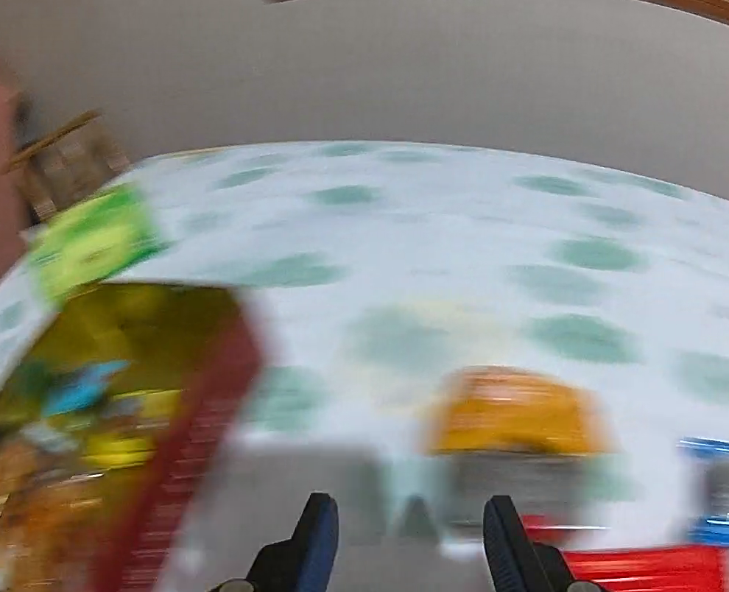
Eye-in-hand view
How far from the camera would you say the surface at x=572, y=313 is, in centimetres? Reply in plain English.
Somewhere near 27.1 centimetres.

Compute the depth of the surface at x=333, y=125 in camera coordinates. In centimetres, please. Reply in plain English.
Roughly 122.7 centimetres from the viewpoint.

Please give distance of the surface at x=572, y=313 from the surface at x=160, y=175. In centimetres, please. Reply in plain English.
roughly 56.8 centimetres

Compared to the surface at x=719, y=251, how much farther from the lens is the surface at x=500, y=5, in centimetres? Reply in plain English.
Depth difference is 56.0 centimetres.

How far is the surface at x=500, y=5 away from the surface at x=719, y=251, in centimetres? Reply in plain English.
It comes to 85.4 centimetres.

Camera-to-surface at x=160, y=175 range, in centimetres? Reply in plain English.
59.4 centimetres, roughly.

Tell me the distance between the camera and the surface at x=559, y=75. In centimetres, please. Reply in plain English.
Roughly 91.7 centimetres.

